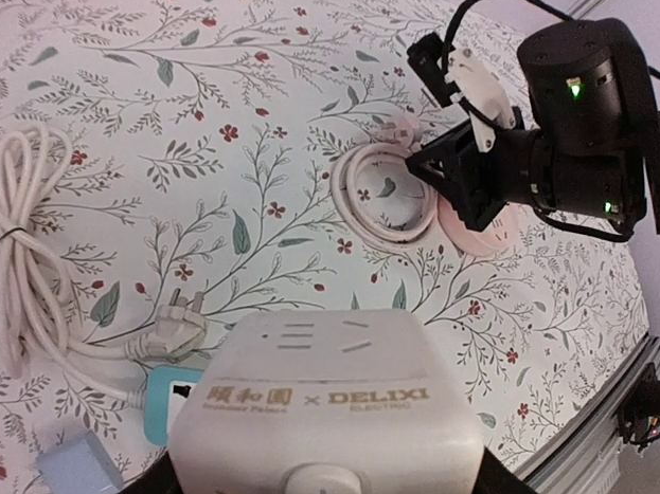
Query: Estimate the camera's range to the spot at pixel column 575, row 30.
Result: 14 centimetres
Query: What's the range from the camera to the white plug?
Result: 20 centimetres
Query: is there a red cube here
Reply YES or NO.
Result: NO
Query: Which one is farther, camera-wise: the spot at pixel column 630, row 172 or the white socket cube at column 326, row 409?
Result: the spot at pixel column 630, row 172
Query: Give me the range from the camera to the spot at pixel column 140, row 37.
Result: 28 centimetres
